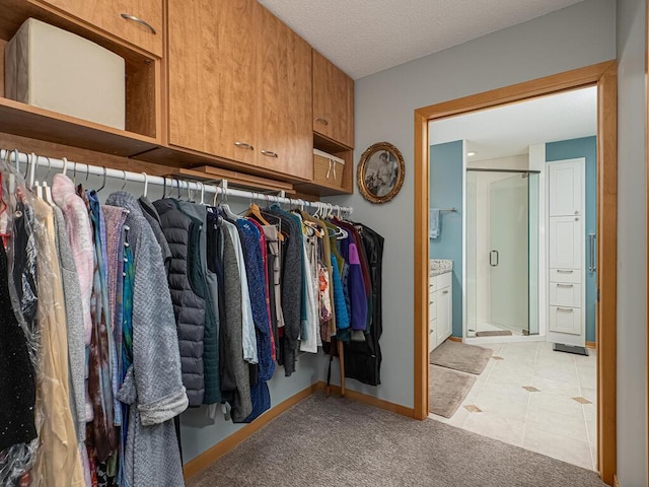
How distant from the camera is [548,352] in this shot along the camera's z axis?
12.6 feet

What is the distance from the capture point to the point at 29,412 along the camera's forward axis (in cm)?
82

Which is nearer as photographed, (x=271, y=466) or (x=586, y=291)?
(x=271, y=466)

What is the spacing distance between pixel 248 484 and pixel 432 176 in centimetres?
404

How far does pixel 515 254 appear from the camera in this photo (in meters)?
4.48

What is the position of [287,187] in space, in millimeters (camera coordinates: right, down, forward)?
(-232, -353, 2072)

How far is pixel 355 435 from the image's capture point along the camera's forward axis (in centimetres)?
215

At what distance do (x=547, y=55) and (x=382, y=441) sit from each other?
250 centimetres

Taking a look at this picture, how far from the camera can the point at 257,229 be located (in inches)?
62.4

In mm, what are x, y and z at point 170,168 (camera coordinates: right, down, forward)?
(-803, -389, 1726)

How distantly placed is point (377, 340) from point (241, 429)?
3.54 ft

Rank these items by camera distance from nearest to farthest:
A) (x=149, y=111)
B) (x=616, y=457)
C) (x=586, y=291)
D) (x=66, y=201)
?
1. (x=66, y=201)
2. (x=149, y=111)
3. (x=616, y=457)
4. (x=586, y=291)

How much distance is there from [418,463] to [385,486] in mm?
279

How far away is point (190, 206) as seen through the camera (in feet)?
4.52

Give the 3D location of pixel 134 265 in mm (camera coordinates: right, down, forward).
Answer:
(-657, 75, 1142)

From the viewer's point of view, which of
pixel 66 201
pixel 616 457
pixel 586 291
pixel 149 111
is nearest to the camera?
pixel 66 201

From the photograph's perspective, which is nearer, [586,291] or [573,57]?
[573,57]

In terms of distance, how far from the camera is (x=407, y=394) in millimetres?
2398

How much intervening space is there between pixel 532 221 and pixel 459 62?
2.94m

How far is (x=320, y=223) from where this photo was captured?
2117mm

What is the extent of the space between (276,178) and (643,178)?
169 cm

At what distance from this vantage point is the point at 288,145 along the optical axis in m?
1.96

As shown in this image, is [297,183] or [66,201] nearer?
[66,201]
